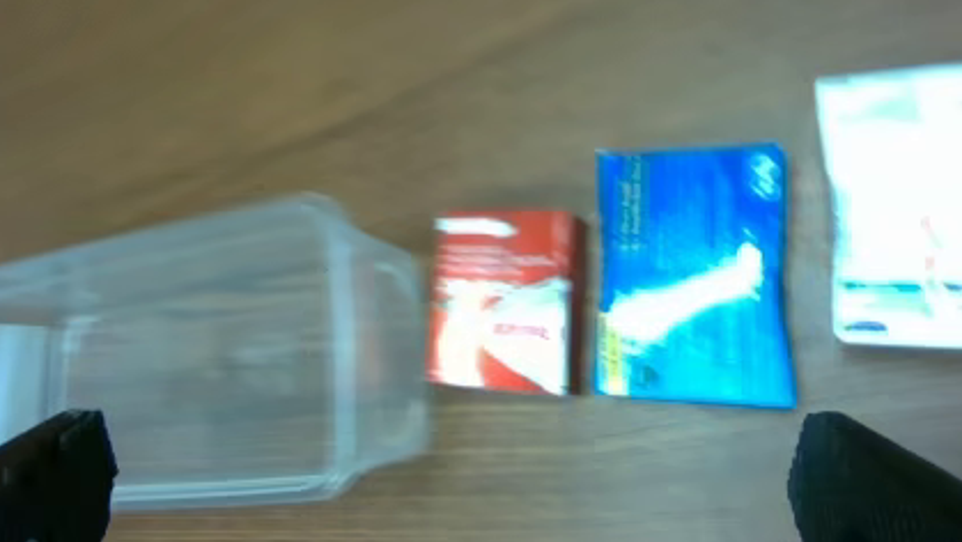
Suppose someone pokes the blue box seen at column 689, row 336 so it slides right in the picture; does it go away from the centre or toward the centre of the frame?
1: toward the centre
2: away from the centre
2
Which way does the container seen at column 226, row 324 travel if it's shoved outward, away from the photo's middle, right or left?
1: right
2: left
2
